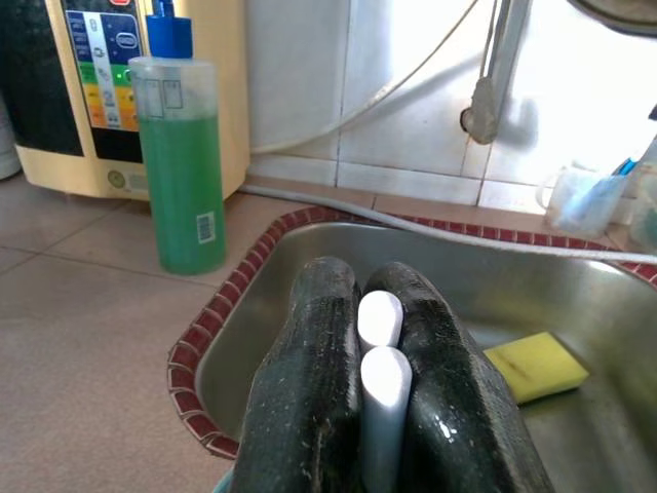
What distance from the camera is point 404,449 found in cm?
6.0

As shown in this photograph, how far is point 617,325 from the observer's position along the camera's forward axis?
44.5cm

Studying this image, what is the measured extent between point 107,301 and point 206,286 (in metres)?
0.076

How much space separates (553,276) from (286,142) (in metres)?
0.369

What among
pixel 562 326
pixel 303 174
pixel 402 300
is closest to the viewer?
pixel 402 300

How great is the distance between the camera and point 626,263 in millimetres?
443

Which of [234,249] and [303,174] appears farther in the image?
[303,174]

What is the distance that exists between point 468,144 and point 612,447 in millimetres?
361

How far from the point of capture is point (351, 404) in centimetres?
5.5

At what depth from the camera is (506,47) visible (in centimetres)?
46.0

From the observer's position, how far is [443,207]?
535 mm

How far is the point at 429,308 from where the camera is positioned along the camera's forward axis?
73 millimetres

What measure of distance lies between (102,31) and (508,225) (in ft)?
1.537

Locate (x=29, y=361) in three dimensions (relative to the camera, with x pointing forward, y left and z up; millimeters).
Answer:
(265, 195, -76)

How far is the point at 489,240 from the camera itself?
468 mm

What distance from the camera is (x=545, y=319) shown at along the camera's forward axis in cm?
50.5

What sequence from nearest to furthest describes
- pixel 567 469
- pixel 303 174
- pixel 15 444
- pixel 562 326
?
pixel 15 444, pixel 567 469, pixel 562 326, pixel 303 174

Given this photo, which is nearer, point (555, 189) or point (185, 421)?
point (185, 421)

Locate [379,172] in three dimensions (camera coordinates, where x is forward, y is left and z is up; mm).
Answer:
(552, -64, 96)

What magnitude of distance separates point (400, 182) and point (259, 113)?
0.208 m

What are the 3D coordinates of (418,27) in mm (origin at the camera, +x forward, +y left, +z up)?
(468, -99, 246)

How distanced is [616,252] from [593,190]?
0.071 meters
